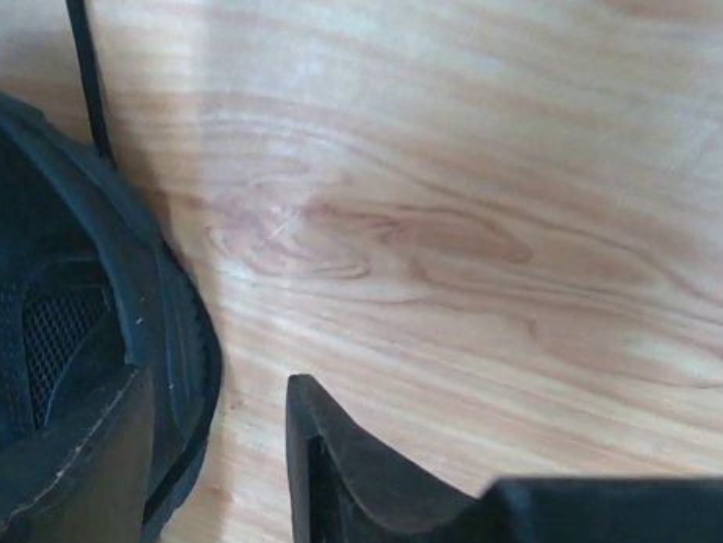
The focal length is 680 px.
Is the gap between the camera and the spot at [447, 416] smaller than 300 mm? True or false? true
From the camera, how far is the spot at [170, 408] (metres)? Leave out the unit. 0.18
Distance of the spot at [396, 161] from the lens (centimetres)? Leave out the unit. 16
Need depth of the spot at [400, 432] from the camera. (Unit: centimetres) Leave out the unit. 19
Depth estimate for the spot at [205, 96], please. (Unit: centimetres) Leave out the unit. 17
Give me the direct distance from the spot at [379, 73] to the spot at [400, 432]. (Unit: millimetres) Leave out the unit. 98
